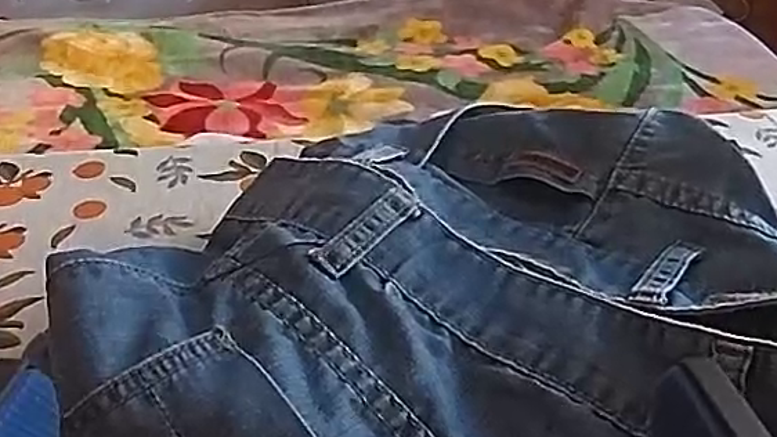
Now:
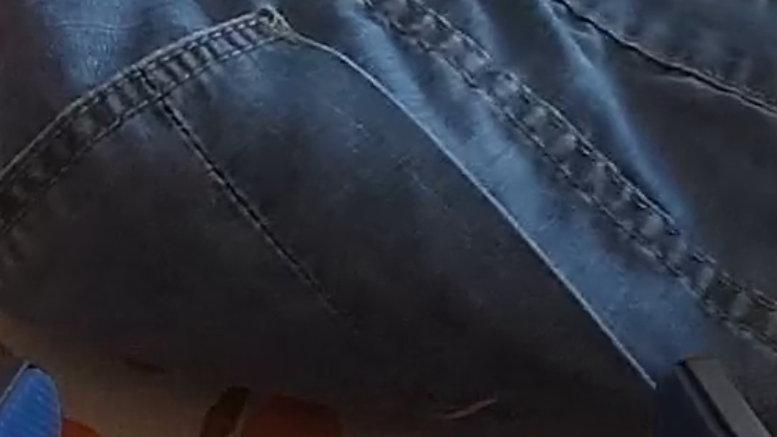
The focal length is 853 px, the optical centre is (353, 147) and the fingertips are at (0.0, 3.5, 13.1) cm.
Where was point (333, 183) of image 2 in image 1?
out of view
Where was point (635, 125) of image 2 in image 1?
[460, 402]
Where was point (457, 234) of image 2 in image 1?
out of view
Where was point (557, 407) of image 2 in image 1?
out of view
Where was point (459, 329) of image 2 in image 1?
out of view
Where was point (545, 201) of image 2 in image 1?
out of view
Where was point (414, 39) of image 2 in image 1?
[311, 348]
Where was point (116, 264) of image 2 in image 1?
out of view
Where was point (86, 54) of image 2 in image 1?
[108, 355]
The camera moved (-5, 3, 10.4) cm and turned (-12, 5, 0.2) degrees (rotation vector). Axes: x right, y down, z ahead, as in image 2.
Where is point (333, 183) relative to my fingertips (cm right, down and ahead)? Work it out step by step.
Same point in image 1: out of view, so can't triangulate
Depth by eye ≈ 14.5 cm
Right of the camera = (x - centre x) × depth / focal length = (333 - 353) × 14.5 / 853 = -0.3 cm
Down from the camera = (y - centre y) × depth / focal length = (183 - 147) × 14.5 / 853 = 0.6 cm
From the fingertips = (right, down, depth) - fingertips = (-0.3, 0.6, 14.5) - (0.0, 3.5, 13.1) = (-0.3, -2.9, 1.4) cm
Would closing now pinch that exact spot? no
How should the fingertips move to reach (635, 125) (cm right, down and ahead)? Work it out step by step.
Same point in image 1: (460, 402)
Lens distortion: small
Corrected for the turn = (460, 402) rotated by (12, -5, -0.2) degrees = (383, 215)
Parallax in x = 383 - 635 = -252 px
Pixels from centre = 383 - 353 = 30 px
Depth = (focal length × move right - pixels from centre × move ahead) / parallax = (853 × (-5) - 30 × 10.4) / (-252) = (-4265 - 312) / (-252) = -4577 / (-252) = 18.2 cm
Right of the camera ≈ 6.2 cm
Down from the camera ≈ -0.5 cm
From the fingertips = (right, down, depth) - fingertips = (6.2, -0.5, 18.2) - (0.0, 3.5, 13.1) = (6.2, -4.0, 5.1) cm
Would closing now pinch that exact spot? no
